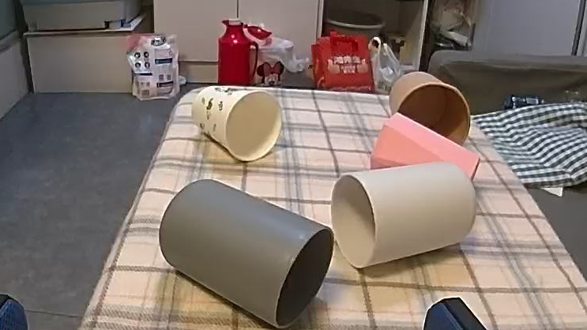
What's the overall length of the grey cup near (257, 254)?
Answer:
12.0 centimeters
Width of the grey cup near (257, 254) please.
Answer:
6.7 centimeters
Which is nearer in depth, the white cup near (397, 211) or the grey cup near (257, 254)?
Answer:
The grey cup
